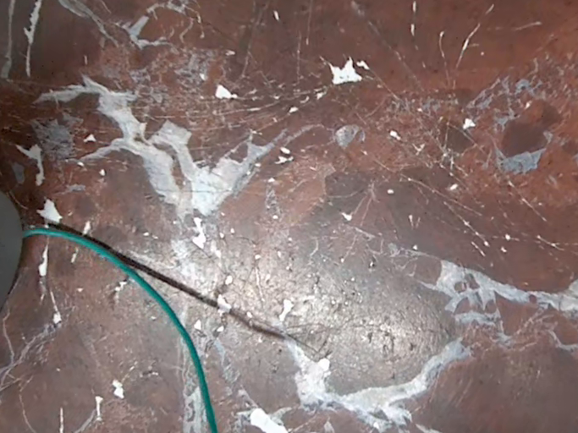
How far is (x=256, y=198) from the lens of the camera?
0.249 m

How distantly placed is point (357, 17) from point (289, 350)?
0.139 m

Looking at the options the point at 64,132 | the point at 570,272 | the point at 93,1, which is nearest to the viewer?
the point at 570,272

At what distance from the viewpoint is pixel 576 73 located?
19.7cm

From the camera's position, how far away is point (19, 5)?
254 millimetres

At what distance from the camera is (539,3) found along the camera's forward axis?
0.195 m

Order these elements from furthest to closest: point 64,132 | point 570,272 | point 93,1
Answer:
point 64,132
point 93,1
point 570,272

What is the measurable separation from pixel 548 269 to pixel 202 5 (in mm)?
170

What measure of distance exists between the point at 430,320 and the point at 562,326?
0.057 meters

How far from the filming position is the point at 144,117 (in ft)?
0.830

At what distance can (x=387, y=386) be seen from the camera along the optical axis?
25.7 centimetres

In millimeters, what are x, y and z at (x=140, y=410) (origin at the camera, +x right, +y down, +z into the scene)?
(-65, 85, 296)

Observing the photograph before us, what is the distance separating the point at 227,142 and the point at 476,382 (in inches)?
5.68

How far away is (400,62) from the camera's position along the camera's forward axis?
21.6cm

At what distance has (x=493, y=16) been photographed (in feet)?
0.660

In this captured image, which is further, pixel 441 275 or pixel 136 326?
pixel 136 326

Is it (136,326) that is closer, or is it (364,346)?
(364,346)

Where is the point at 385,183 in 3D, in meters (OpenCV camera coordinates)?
(0.041, -0.012, 0.231)

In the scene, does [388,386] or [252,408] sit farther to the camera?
[252,408]

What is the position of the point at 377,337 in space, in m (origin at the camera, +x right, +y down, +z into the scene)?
(0.040, 0.050, 0.251)

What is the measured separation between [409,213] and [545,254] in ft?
0.193

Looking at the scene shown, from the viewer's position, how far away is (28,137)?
270 mm

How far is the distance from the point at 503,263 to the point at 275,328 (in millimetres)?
104
